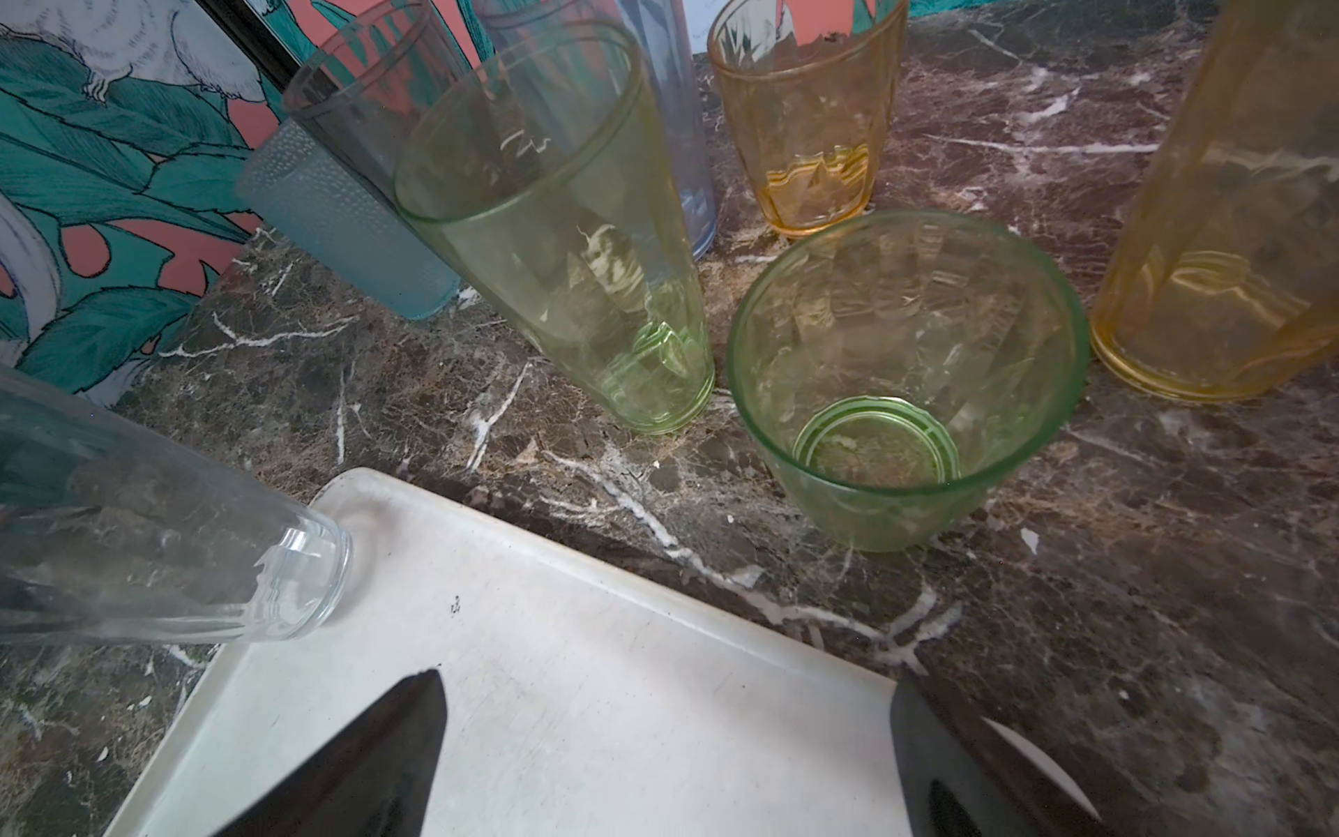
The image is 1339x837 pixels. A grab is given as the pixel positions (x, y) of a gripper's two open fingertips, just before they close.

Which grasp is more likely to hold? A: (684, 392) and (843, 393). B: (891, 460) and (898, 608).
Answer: B

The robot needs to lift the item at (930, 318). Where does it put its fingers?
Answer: [[878, 603], [907, 463]]

